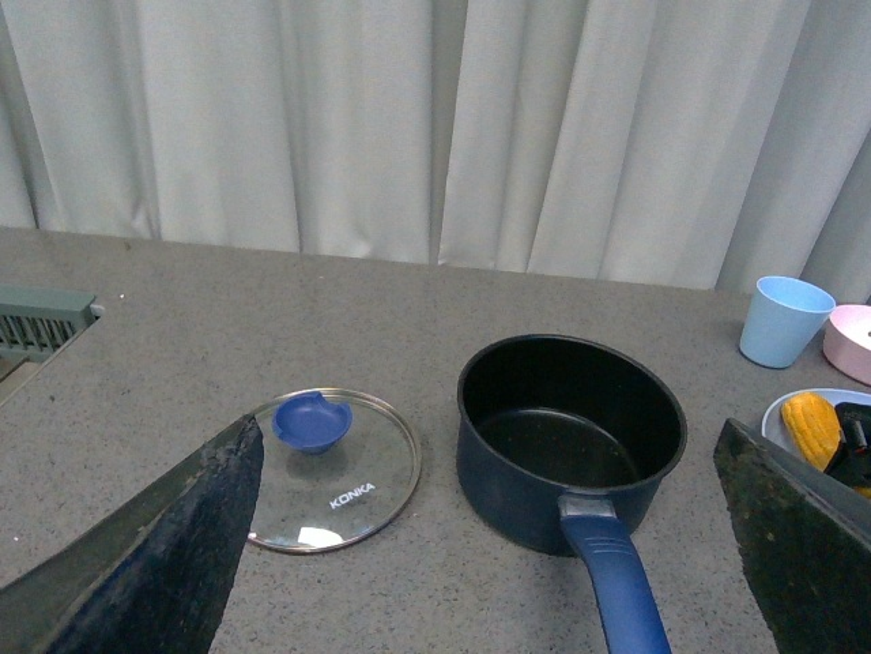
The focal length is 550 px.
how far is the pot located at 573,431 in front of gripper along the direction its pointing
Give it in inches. about 11.8 in
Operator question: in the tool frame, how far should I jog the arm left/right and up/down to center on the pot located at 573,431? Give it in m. right: 0.114 m, down: 0.250 m
